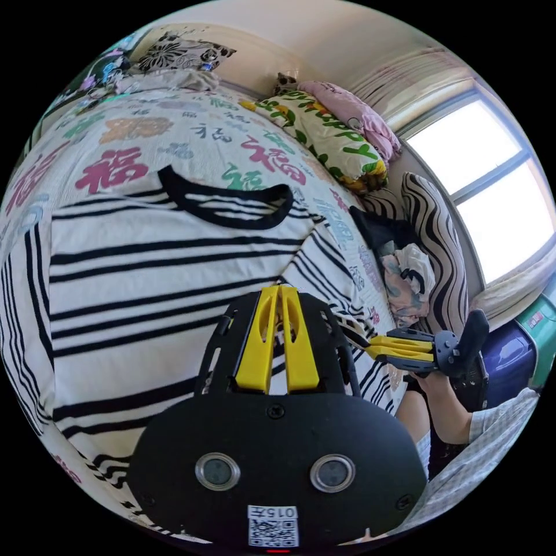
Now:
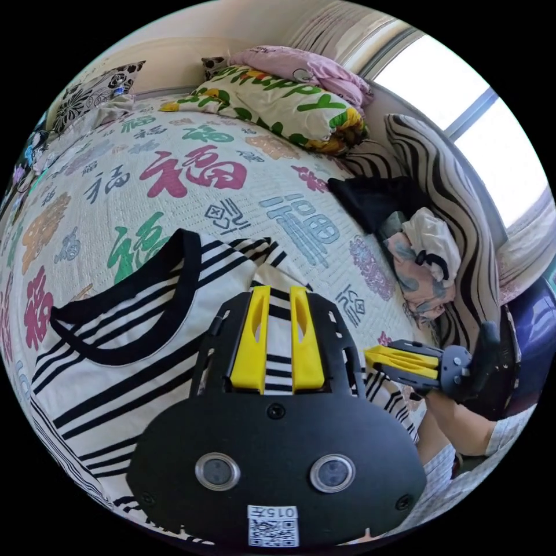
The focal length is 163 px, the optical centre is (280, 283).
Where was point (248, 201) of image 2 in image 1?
[307, 194]
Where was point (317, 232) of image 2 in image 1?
[341, 230]
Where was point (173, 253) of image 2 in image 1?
[271, 195]
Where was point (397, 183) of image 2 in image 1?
[397, 224]
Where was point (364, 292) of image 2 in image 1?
[364, 276]
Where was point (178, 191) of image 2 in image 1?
[269, 168]
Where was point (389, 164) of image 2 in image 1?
[396, 210]
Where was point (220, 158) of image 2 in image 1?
[290, 162]
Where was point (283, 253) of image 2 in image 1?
[329, 225]
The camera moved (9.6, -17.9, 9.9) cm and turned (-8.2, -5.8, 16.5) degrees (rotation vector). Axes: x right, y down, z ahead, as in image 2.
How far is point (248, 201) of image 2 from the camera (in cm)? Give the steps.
Match in image 1: (307, 194)
Lens distortion: too large to triangulate
Depth by eye ≈ 28.5 cm
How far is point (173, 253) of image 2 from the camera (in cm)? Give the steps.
Match in image 1: (271, 195)
Lens distortion: too large to triangulate
Depth by eye ≈ 17.9 cm
